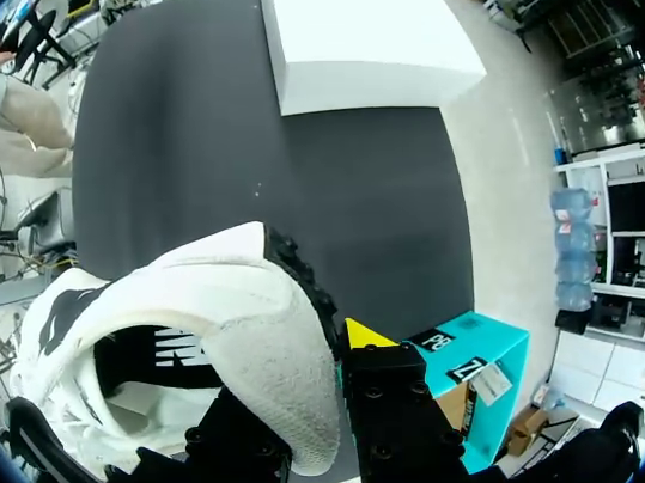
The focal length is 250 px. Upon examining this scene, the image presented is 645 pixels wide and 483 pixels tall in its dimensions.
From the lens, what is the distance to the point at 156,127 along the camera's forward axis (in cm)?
31.0

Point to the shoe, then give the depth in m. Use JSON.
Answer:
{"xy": [183, 321], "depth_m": 0.067}

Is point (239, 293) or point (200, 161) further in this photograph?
point (200, 161)

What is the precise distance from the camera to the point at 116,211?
30.2cm

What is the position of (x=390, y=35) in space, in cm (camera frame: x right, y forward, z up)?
(8.5, 23.3, 25.9)

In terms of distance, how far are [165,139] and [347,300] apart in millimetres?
380

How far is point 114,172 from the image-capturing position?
298mm

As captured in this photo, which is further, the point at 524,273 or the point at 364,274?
the point at 524,273

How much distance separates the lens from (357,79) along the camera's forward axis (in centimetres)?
27.1

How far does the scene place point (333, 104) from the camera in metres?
0.345

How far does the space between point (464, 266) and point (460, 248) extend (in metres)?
0.038

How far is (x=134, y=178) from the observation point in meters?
0.307

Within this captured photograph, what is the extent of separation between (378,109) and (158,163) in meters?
0.369

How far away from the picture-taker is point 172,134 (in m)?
0.318

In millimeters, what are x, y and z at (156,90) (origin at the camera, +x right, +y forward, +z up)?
(-286, 305, 253)

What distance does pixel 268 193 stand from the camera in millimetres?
352

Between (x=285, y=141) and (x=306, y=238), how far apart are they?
148mm

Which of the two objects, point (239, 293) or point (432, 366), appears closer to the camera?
point (239, 293)
